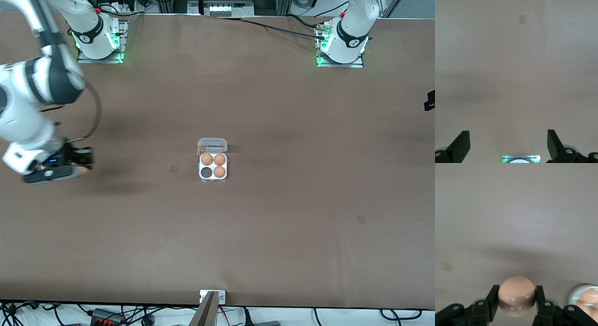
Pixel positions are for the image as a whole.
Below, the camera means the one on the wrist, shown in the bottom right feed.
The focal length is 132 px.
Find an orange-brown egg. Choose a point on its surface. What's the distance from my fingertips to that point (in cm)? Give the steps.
Where the fingertips would meet: at (518, 292), depth: about 16.4 cm
Orange-brown egg: at (517, 295), depth: about 12.6 cm
Ahead = object depth - fingertip depth = 12.6 - 16.4 = -3.8 cm
Right of the fingertips: about 0.1 cm
Down from the fingertips: about -1.1 cm
Total distance = sqrt(ahead^2 + right^2 + down^2) = sqrt((-3.8)^2 + 0.1^2 + (-1.1)^2) = 4.0 cm
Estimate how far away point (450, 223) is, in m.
0.372
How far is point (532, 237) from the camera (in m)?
0.371
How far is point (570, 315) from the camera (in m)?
0.100
